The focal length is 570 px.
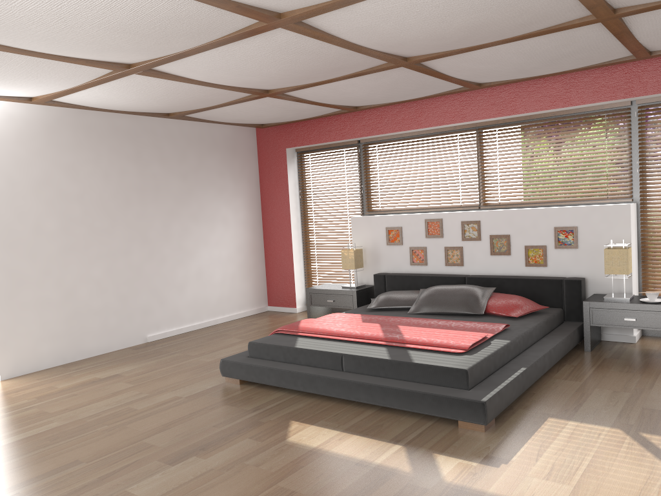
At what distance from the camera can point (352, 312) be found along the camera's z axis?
5.50 meters

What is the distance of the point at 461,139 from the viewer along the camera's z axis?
236 inches

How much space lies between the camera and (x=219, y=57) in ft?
12.3

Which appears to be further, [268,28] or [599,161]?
[599,161]

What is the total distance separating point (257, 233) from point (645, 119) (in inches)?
181

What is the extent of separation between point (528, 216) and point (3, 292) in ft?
15.7

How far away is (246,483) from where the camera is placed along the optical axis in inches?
111

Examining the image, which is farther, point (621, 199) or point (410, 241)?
point (410, 241)

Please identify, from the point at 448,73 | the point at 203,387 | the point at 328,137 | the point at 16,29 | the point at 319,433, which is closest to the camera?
the point at 16,29

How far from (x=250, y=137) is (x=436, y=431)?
16.7 ft

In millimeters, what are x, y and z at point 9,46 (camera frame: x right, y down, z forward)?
(-1860, -1168, 3315)

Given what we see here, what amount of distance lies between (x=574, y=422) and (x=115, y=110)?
4.66 meters

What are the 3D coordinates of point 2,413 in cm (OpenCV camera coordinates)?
(-235, 118, 409)

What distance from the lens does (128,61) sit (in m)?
3.85

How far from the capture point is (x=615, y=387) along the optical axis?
3.87 m

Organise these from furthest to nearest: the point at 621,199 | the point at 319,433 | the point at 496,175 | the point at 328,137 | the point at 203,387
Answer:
the point at 328,137 > the point at 496,175 > the point at 621,199 > the point at 203,387 > the point at 319,433

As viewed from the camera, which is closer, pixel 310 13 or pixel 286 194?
pixel 310 13

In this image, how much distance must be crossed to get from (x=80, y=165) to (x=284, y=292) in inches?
117

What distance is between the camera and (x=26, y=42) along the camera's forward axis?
3.20 meters

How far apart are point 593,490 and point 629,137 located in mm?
3582

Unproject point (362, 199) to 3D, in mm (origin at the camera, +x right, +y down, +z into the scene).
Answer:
(383, -577, 6863)

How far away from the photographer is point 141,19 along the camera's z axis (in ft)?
9.52

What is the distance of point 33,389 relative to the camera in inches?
183
